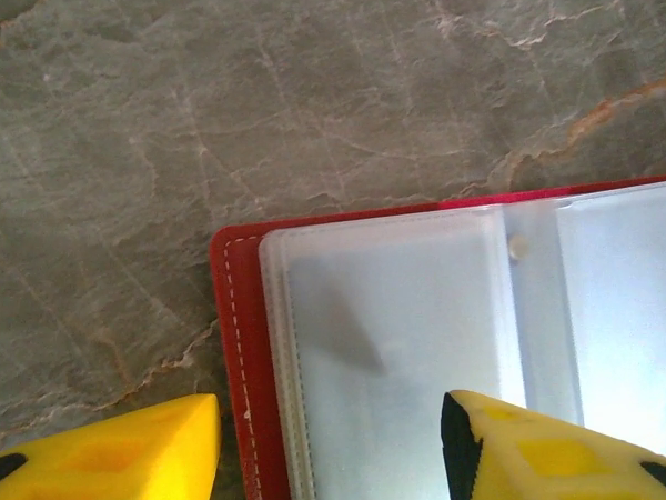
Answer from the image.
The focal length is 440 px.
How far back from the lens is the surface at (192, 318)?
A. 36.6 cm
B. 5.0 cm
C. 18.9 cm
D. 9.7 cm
D. 9.7 cm
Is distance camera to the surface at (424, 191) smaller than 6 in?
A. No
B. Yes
B. Yes
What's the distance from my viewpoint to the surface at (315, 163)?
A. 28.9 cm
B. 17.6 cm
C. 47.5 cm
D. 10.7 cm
D. 10.7 cm
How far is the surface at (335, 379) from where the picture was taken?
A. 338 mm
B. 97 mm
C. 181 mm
B. 97 mm
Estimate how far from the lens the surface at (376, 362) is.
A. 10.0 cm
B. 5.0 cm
A. 10.0 cm
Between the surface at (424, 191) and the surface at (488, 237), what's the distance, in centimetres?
2.0 cm
